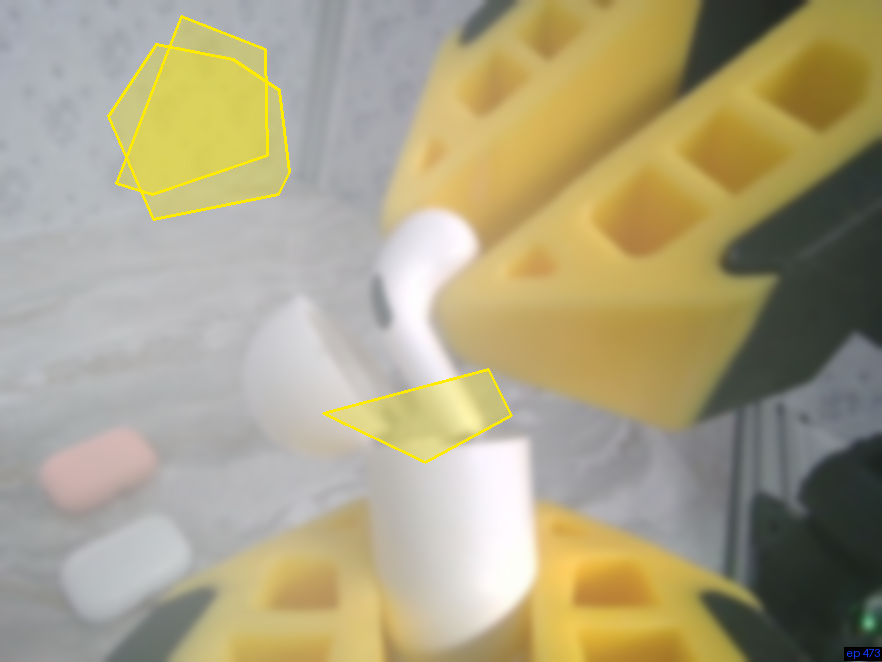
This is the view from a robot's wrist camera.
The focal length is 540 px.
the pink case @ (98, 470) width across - 41 millimeters
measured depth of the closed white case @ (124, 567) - 291 millimeters
